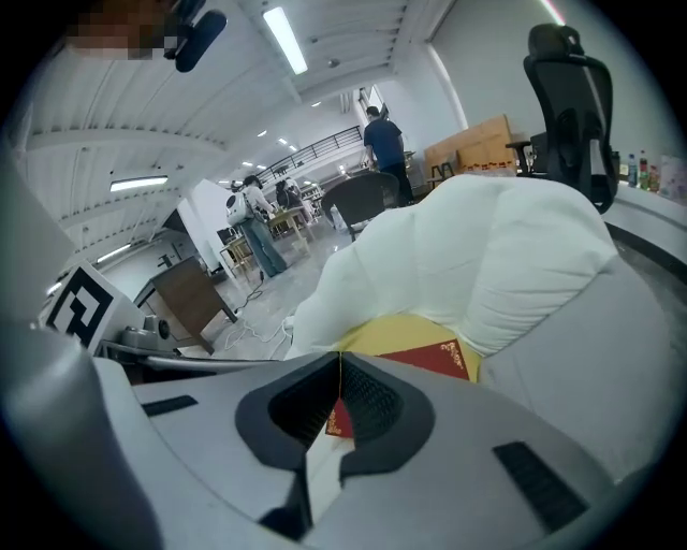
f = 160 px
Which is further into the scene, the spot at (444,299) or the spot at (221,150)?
the spot at (221,150)
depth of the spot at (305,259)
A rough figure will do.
~2.4 meters
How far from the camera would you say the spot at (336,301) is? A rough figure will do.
~0.5 meters
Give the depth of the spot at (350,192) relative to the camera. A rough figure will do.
~0.8 meters
